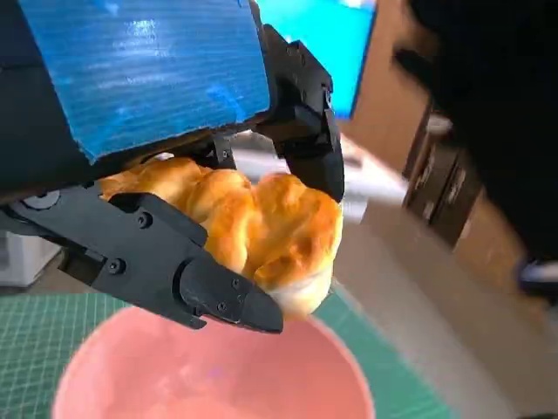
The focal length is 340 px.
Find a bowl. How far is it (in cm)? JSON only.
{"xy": [142, 367], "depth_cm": 26.6}
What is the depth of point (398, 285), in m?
2.04
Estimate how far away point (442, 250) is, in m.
2.70
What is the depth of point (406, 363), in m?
0.41
